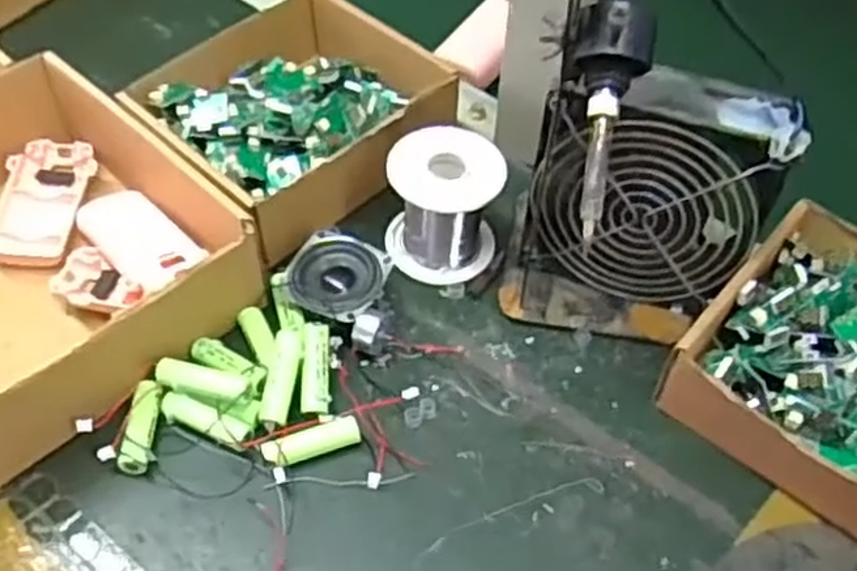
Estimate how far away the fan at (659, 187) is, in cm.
46.7
